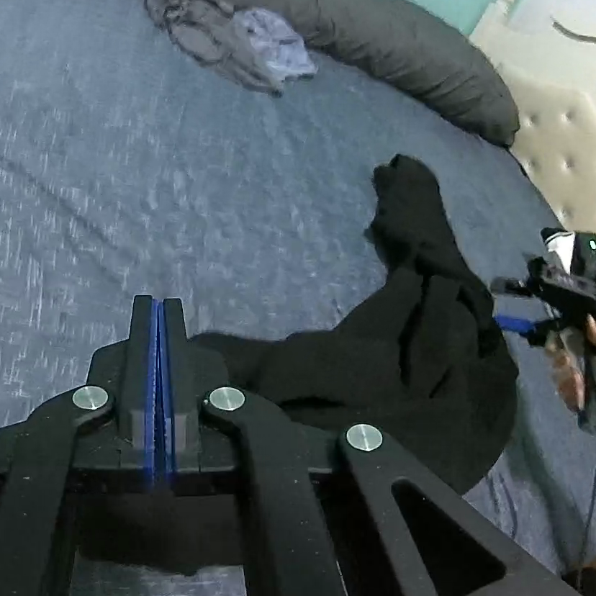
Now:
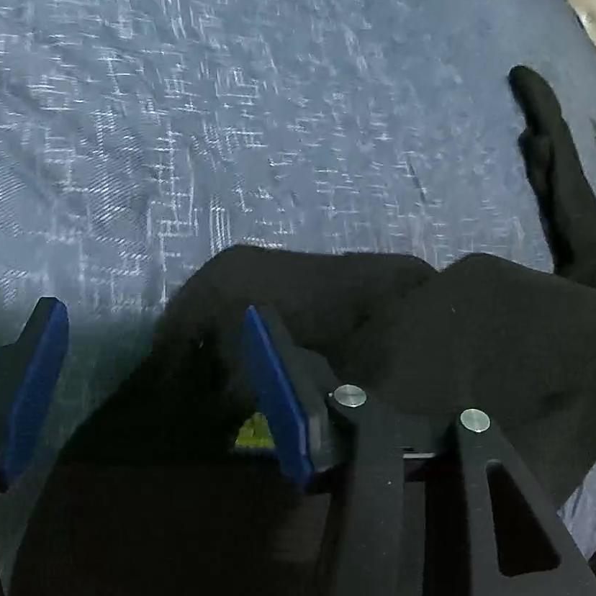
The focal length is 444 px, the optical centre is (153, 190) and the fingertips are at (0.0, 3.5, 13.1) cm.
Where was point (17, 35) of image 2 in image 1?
[94, 199]
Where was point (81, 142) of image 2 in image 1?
[131, 264]
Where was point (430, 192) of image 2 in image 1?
[344, 308]
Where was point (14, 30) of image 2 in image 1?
[92, 195]
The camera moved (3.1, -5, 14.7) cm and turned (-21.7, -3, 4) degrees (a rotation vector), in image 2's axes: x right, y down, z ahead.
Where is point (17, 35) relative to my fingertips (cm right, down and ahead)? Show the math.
Match in image 1: (94, 199)
Lens distortion: too large to triangulate
Depth by eye ≈ 19.9 cm
Right of the camera ≈ -6.6 cm
Down from the camera ≈ -7.5 cm
From the fingertips = (right, down, depth) - fingertips = (-6.6, -7.5, 19.9) - (0.0, 3.5, 13.1) = (-6.6, -11.0, 6.8) cm
Between the fingers? no
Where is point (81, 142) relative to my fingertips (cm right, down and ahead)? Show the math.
Match in image 1: (131, 264)
Lens distortion: small
Corrected for the turn = (131, 264) rotated by (21.7, 3, -4) degrees = (154, 94)
Shift in x = 154 - 81 = 73 px
Pixels from centre = 154 - 153 = 1 px
Depth = (focal length × move right - pixels from centre × move ahead) / shift = (444 × 3.1 - 1 × 14.7) / 73 = (1376.4 - 14.7) / 73 = 1361.7 / 73 = 18.7 cm
Right of the camera = (x - centre x) × depth / focal length = (81 - 153) × 18.7 / 444 = -3.0 cm
Down from the camera = (y - centre y) × depth / focal length = (142 - 190) × 18.7 / 444 = -2.0 cm
From the fingertips = (right, down, depth) - fingertips = (-3.0, -2.0, 18.7) - (0.0, 3.5, 13.1) = (-3.0, -5.5, 5.6) cm
Between the fingers? no
